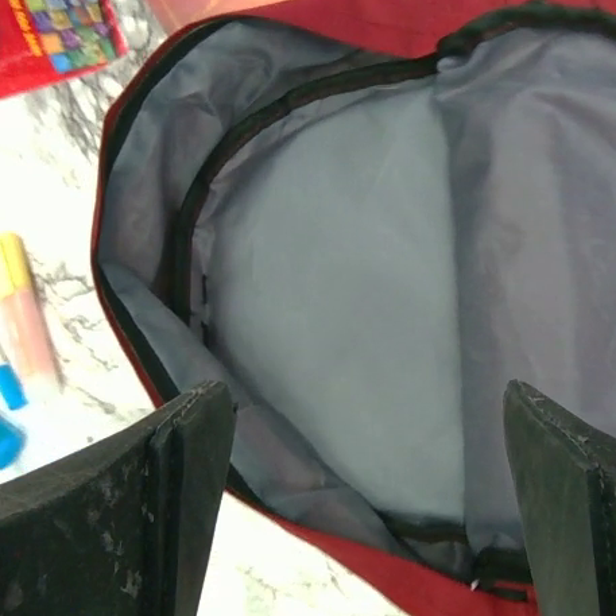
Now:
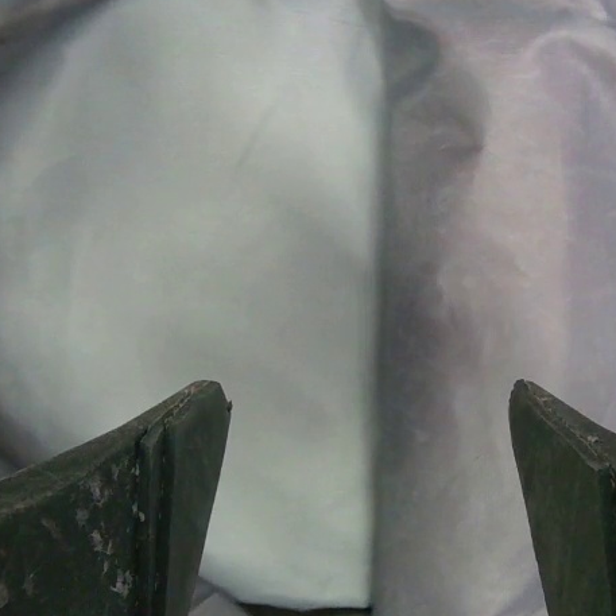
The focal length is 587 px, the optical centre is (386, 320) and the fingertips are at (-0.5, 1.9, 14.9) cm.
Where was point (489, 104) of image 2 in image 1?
[493, 138]
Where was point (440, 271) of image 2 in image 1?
[478, 242]
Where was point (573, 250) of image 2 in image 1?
[566, 218]
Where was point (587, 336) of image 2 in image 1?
[590, 277]
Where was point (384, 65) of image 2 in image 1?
[444, 137]
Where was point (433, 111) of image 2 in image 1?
[466, 152]
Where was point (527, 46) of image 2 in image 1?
[510, 101]
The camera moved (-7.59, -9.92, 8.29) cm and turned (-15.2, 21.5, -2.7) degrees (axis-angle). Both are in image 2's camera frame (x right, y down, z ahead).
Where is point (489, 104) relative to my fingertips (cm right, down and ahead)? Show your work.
Match in image 1: (493, 138)
Lens distortion: small
Corrected for the turn = (493, 138) rotated by (15.2, -21.5, 2.7) degrees = (282, -54)
Parallax in x = 282 - 489 = -207 px
Pixels from centre = 282 - 386 = -104 px
Depth = (focal length · move right - pixels from centre · move ahead) / parallax = (587 · (-7.59) - (-104) · 8.29) / (-207) = (-4455.33 - (-862.16)) / (-207) = -3593.17 / (-207) = 17.4 cm
Right of the camera = (x - centre x) · depth / focal length = (489 - 386) · 17.4 / 587 = 3.1 cm
Down from the camera = (y - centre y) · depth / focal length = (104 - 320) · 17.4 / 587 = -6.4 cm
From the fingertips = (right, down, depth) - fingertips = (3.1, -6.4, 17.4) - (-0.5, 1.9, 14.9) = (3.6, -8.3, 2.5) cm
Is that point where the fingertips would close? no
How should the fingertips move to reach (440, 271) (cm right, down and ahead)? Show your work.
Match in image 1: (478, 242)
Lens distortion: small
Corrected for the turn = (478, 242) rotated by (15.2, -21.5, 2.7) degrees = (260, 69)
Parallax in y = 69 - 271 = -202 px
Pixels from centre = 69 - 320 = -251 px
Depth = (focal length · move down - pixels from centre · move ahead) / parallax = (587 · (-9.92) - (-251) · 8.29) / (-202) = (-5823.04 - (-2080.79)) / (-202) = -3742.25 / (-202) = 18.5 cm
Right of the camera = (x - centre x) · depth / focal length = (440 - 386) · 18.5 / 587 = 1.7 cm
Down from the camera = (y - centre y) · depth / focal length = (271 - 320) · 18.5 / 587 = -1.5 cm
From the fingertips = (right, down, depth) - fingertips = (1.7, -1.5, 18.5) - (-0.5, 1.9, 14.9) = (2.2, -3.4, 3.6) cm
Is that point where the fingertips would close? no
